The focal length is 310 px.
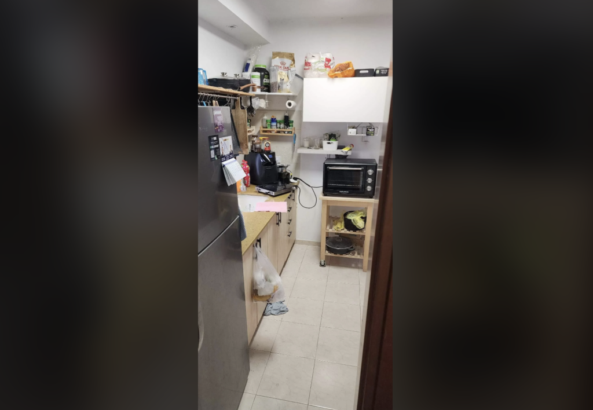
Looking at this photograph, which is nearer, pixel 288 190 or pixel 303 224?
pixel 288 190

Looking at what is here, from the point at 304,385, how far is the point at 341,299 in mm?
990

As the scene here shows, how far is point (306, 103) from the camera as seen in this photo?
3.11m

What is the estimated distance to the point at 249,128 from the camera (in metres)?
3.27

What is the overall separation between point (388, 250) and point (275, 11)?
3.10m

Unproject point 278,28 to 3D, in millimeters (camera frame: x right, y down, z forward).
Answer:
(-186, -1864, 3262)

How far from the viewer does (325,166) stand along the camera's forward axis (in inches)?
119

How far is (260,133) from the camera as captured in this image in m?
3.54

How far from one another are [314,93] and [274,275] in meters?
1.94

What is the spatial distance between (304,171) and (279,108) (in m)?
0.76

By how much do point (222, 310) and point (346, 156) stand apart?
234 cm

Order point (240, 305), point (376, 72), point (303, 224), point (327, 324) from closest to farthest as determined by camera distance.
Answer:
1. point (240, 305)
2. point (327, 324)
3. point (376, 72)
4. point (303, 224)

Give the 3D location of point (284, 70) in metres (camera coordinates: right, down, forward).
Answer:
(-0.13, -1.35, 3.12)

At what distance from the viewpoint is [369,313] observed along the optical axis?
0.67m

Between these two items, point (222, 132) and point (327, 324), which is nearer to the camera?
point (222, 132)

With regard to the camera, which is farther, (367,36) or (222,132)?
(367,36)

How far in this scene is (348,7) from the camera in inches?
112

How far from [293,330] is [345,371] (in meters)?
0.51

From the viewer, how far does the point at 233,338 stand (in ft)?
5.02

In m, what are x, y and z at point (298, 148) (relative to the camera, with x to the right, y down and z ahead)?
(0.02, -0.64, 3.49)

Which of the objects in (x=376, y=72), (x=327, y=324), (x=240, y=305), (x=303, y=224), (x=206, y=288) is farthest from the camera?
(x=303, y=224)

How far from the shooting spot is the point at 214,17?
7.63ft

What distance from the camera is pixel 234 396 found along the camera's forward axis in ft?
5.15
